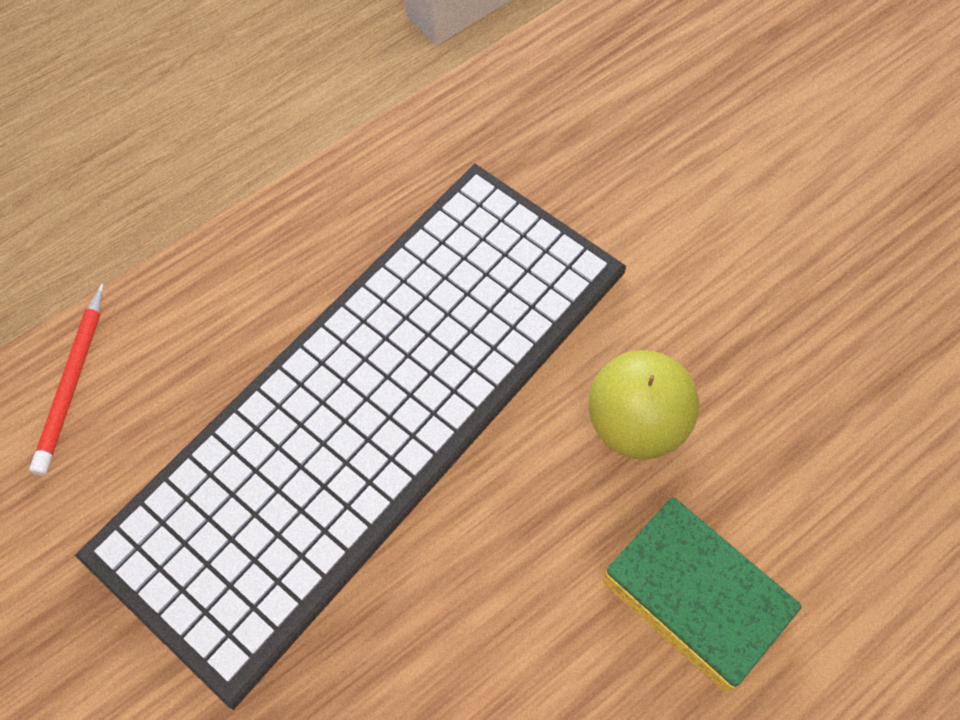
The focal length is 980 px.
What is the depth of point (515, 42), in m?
0.741
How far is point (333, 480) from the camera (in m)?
0.577
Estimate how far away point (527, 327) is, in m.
0.618
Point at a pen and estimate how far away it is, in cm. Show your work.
Position in the image: (66, 387)
Edges: (36, 474), (102, 284)
Size in the image = √((102 − 36)² + (474 − 284)²) = 201 px
Real size ≈ 13.3 cm
Distance = focal length × real size / size in the image = 980 × 13.3 / 201 = 64.8 cm
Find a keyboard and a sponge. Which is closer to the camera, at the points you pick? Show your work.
Keyboard: pixel (347, 431), depth ≈ 59.0 cm
Sponge: pixel (701, 594), depth ≈ 53.1 cm
Compare the depths: 53.1 < 59.0
Closer to the camera: sponge
